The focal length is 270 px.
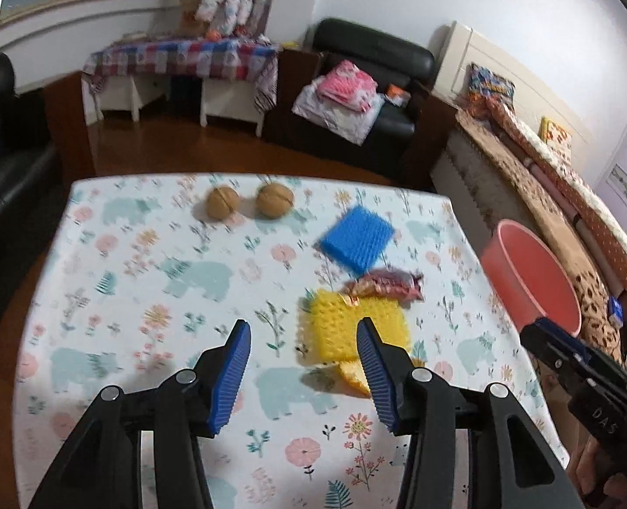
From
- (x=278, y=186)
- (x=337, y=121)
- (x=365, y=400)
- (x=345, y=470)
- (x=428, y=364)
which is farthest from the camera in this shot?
(x=337, y=121)

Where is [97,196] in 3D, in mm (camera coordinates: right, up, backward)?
(-242, 66, -226)

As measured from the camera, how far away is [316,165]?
4.394 ft

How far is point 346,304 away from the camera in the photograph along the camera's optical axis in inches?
8.40

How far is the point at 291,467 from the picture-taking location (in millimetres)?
134

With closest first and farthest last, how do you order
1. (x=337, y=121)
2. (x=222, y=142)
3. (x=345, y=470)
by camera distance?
(x=345, y=470), (x=337, y=121), (x=222, y=142)

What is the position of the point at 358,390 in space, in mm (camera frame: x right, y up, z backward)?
(34, -102, -182)

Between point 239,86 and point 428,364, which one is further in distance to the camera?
point 239,86

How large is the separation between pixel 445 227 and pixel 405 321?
18.3 cm

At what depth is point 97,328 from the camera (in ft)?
0.503

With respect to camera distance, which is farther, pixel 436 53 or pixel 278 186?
pixel 436 53

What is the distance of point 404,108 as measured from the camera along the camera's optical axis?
1316mm

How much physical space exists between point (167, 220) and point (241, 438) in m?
0.209

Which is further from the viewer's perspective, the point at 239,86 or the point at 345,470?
the point at 239,86

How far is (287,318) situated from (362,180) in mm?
1239

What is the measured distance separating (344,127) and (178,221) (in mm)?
1150

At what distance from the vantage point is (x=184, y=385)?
2.68 inches

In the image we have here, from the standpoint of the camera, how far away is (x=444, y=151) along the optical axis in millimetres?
1235

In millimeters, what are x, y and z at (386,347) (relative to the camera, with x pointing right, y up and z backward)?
(28, -35, -95)

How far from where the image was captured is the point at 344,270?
0.842ft

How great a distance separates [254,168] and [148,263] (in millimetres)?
1103

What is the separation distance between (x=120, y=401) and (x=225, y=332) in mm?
131

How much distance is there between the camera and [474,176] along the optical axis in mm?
949
